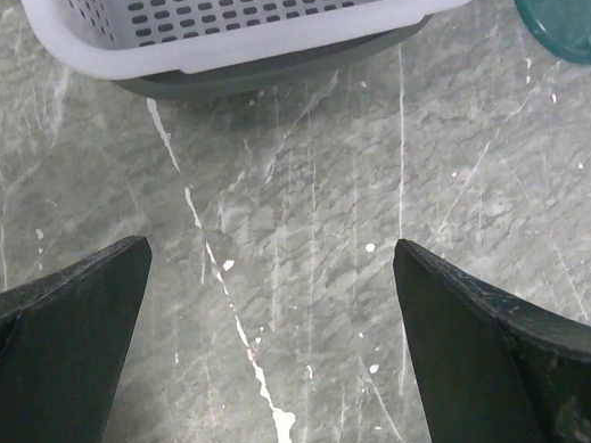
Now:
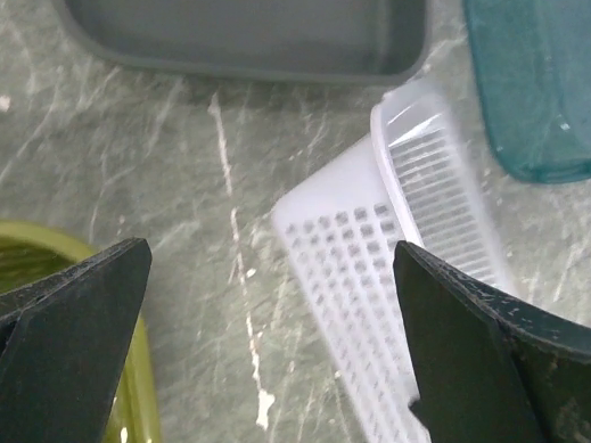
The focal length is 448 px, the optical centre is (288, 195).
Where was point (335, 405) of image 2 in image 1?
[378, 408]
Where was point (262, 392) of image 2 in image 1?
[277, 411]
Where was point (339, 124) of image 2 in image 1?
hidden
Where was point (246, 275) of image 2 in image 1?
[222, 268]
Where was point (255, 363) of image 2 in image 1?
[260, 378]
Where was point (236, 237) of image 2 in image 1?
[198, 223]
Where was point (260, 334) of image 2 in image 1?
[258, 340]
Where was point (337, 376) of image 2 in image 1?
[374, 371]
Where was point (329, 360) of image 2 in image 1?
[359, 353]
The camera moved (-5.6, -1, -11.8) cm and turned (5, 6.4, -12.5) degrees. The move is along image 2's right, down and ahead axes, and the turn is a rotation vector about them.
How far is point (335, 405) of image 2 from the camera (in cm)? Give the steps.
Match in image 1: (378, 408)
Lens distortion: small
Without the rotation = (378, 408) rotated by (-5, -6.4, 12.5) degrees = (276, 465)
Parallax in y = 465 - 405 = 60 px
Pixels from centre = 465 - 195 = 270 px
Depth = (focal length * move down - pixels from centre * move ahead) / parallax = (448 * (-1) - 270 * (-11.8)) / 60 = (-448 - (-3186)) / 60 = 2738 / 60 = 45.6 cm
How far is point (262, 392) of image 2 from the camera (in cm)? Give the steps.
Match in image 1: (277, 411)
Lens distortion: small
Without the rotation = (277, 411) rotated by (-5, -6.4, 12.5) degrees = (171, 451)
Parallax in x = 171 - 262 = -91 px
Pixels from centre = 171 - 288 = -117 px
Depth = (focal length * move right - pixels from centre * move ahead) / parallax = (448 * (-5.6) - (-117) * (-11.8)) / (-91) = (-2508.8 - 1380.6) / (-91) = -3889.4 / (-91) = 42.7 cm
